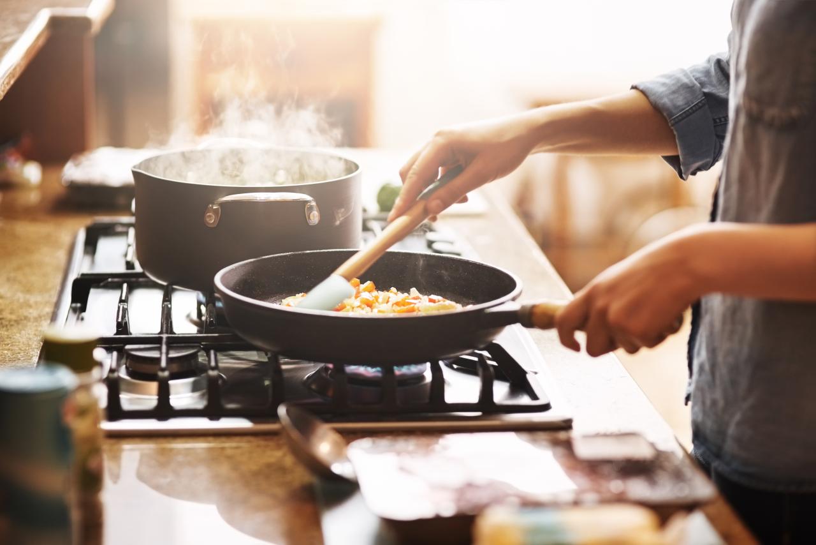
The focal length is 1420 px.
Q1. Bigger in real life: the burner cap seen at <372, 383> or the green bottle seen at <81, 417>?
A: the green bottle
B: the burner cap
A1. A

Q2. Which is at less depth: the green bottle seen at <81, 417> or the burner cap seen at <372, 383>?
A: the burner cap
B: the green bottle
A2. B

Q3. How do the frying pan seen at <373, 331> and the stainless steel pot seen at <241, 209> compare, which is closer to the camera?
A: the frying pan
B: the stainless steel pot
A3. A

